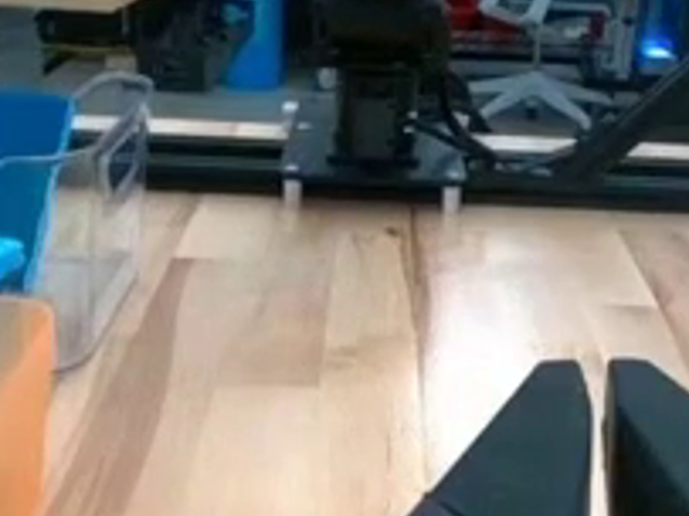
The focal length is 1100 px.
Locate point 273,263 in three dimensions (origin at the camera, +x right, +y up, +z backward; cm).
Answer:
(-3.8, -0.3, -65.1)

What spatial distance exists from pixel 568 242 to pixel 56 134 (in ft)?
1.04

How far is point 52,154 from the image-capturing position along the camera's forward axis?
23.25 inches

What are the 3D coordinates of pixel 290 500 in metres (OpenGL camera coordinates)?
(-0.019, -0.092, -0.430)

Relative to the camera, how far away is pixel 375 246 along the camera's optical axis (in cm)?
68.6

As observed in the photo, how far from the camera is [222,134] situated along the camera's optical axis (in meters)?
0.84

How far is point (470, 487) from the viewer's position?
77 mm

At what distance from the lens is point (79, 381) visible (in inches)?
20.30

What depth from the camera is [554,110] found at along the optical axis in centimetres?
448.9

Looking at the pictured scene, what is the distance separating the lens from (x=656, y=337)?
57.3 cm

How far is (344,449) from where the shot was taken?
0.46 metres

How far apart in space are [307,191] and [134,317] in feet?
0.72

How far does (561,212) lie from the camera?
753 mm

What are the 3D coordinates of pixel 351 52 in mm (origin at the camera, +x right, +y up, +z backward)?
(7, 138, -741)
